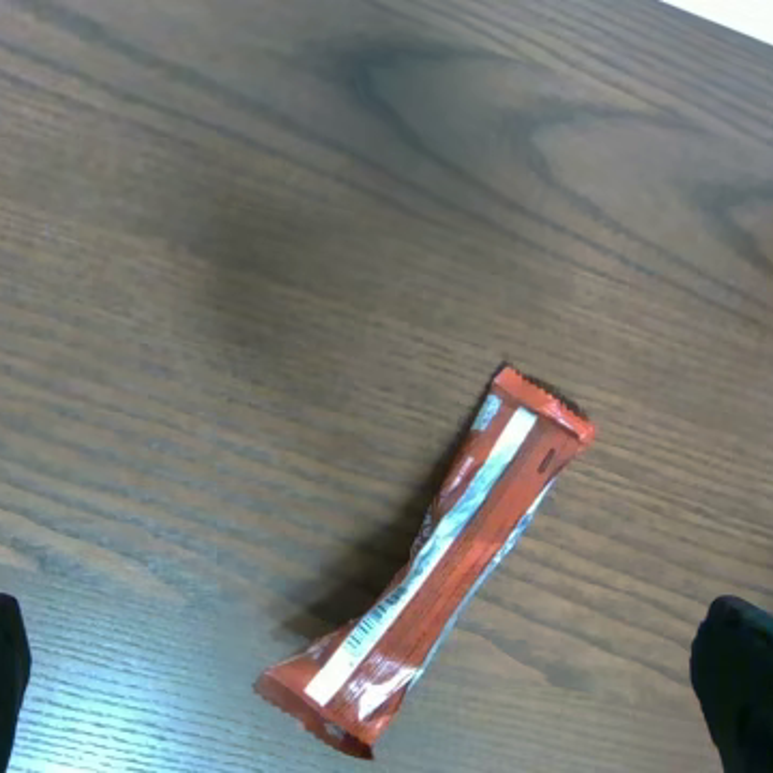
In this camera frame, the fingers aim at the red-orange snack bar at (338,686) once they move down.
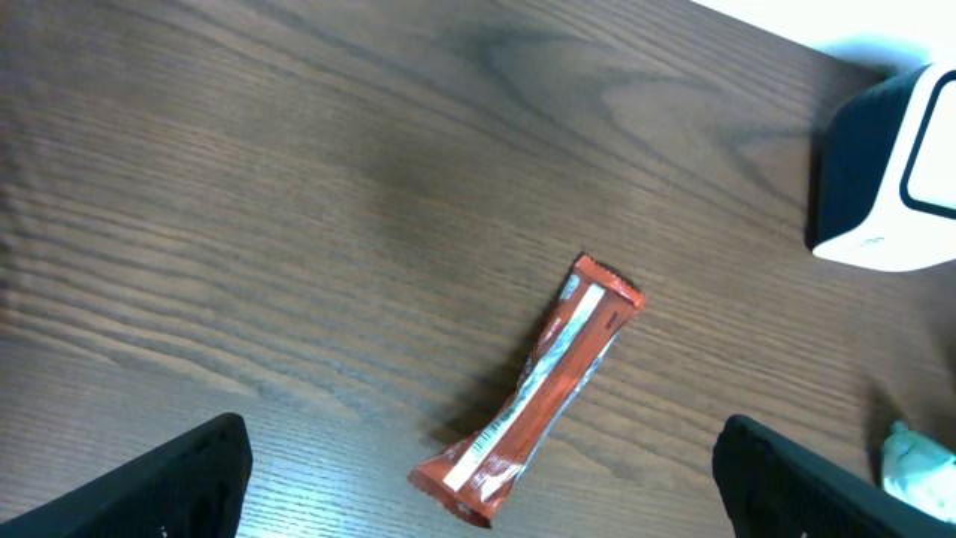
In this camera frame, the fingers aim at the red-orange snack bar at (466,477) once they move down.
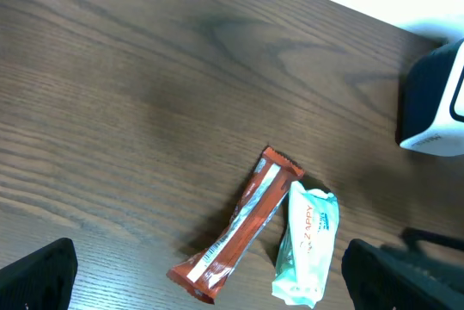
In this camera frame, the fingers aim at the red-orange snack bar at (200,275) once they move down.
